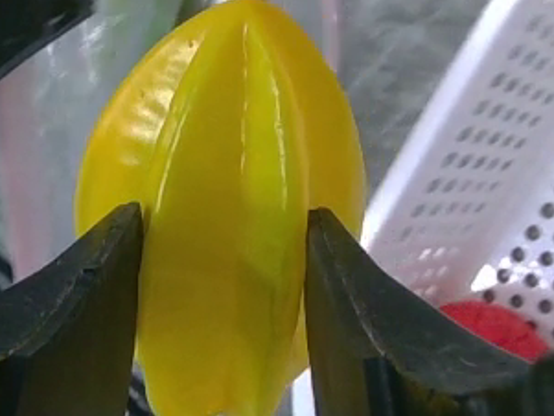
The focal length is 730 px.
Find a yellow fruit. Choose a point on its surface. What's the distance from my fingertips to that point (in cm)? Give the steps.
Where the fingertips would meet: at (222, 222), depth ≈ 14.9 cm
Yellow fruit: at (227, 131), depth ≈ 13.6 cm
Ahead = object depth - fingertip depth = 13.6 - 14.9 = -1.3 cm
Right of the fingertips ≈ 0.1 cm
Down from the fingertips ≈ -1.9 cm
Straight-line distance = √(ahead² + right² + down²) = √((-1.3)² + 0.1² + (-1.9)²) = 2.3 cm
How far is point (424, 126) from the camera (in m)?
0.259
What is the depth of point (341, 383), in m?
0.084
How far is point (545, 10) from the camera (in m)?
0.254
